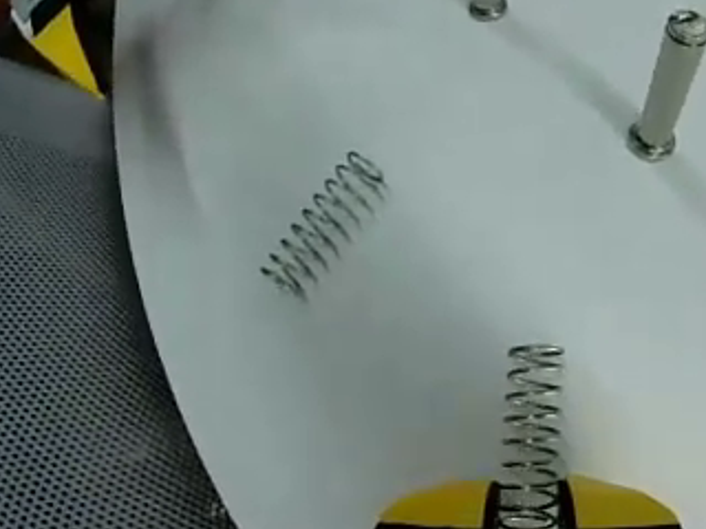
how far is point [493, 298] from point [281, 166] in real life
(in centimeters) 9.9
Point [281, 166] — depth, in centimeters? 18.2
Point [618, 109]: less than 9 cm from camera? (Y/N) N
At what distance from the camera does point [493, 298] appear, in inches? 5.3
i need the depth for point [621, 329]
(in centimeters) 11.6
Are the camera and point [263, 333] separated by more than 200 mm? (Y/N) N
